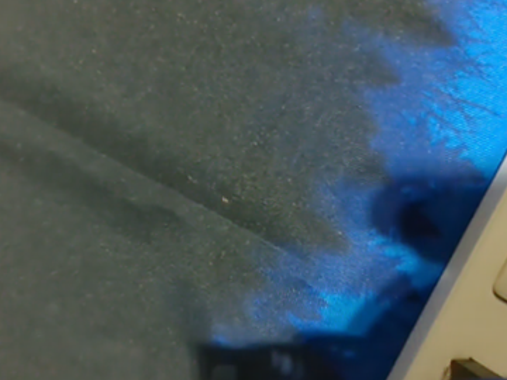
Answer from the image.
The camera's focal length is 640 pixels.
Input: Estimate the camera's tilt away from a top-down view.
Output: about 3 deg
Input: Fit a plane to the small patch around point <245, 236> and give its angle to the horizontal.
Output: about 0 deg
